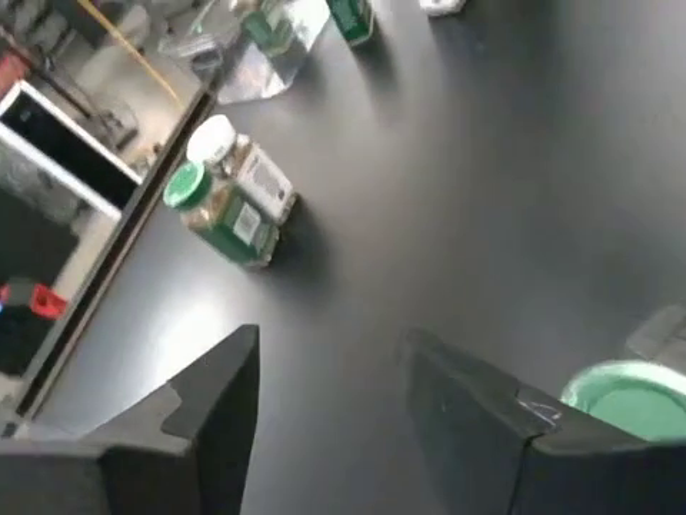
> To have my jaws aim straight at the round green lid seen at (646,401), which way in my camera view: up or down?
Shift down.
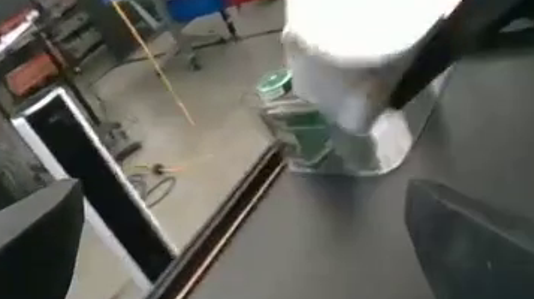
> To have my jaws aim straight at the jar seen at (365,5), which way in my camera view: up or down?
Shift up.
